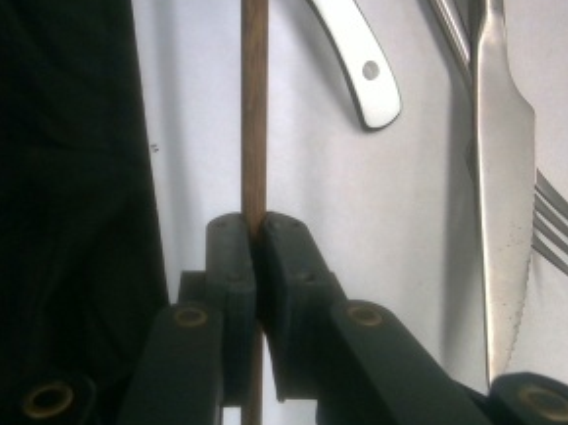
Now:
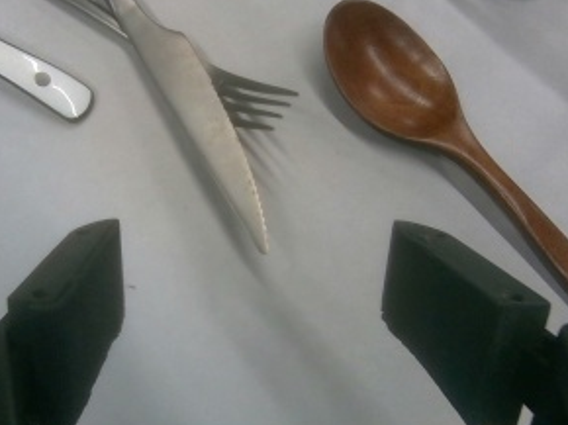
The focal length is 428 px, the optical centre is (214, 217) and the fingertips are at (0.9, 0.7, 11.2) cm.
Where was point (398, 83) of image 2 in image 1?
out of view
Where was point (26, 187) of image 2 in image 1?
[283, 168]
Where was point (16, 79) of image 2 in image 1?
[347, 57]
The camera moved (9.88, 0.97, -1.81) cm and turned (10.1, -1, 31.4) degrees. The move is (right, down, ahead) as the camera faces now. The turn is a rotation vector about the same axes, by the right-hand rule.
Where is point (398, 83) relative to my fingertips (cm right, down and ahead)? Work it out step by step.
Same point in image 1: out of view, so can't triangulate
Depth by eye ≈ 16.3 cm
Right of the camera = (x - centre x) · depth / focal length = (398 - 214) · 16.3 / 428 = 7.0 cm
Down from the camera = (y - centre y) · depth / focal length = (83 - 217) · 16.3 / 428 = -5.1 cm
Offset = (right, down, depth) - fingertips = (7.0, -5.1, 16.3) - (0.9, 0.7, 11.2) = (6.1, -5.8, 5.1) cm
Between the fingers? no
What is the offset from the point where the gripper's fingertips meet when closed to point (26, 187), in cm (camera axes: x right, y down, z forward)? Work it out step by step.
Same point in image 1: (283, 168)
Lens distortion: small
With the camera's turn undone = (283, 168) rotated by (-10.1, 1, -31.4) degrees = (274, 209)
Disparity in x = 274 - 26 = 248 px
Pixels from centre = 274 - 214 = 60 px
Depth = (focal length · move right - pixels from centre · move ahead) / disparity = (428 · 9.88 - 60 · (-1.81)) / 248 = (4228.64 - (-108.6)) / 248 = 4337.24 / 248 = 17.5 cm
Right of the camera = (x - centre x) · depth / focal length = (26 - 214) · 17.5 / 428 = -7.7 cm
Down from the camera = (y - centre y) · depth / focal length = (187 - 217) · 17.5 / 428 = -1.2 cm
Offset = (right, down, depth) - fingertips = (-7.7, -1.2, 17.5) - (0.9, 0.7, 11.2) = (-8.6, -1.9, 6.3) cm
Between the fingers? no
